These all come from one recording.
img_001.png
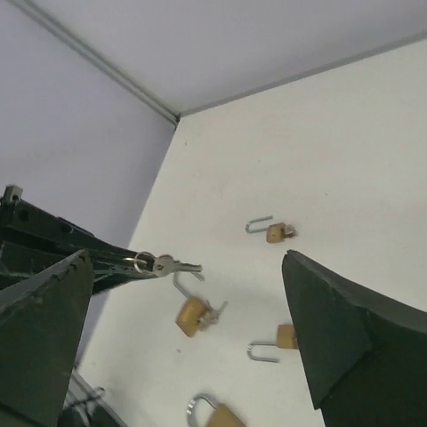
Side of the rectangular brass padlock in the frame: right.
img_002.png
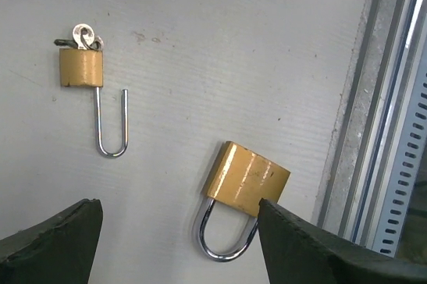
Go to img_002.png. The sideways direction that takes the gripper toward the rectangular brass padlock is left.
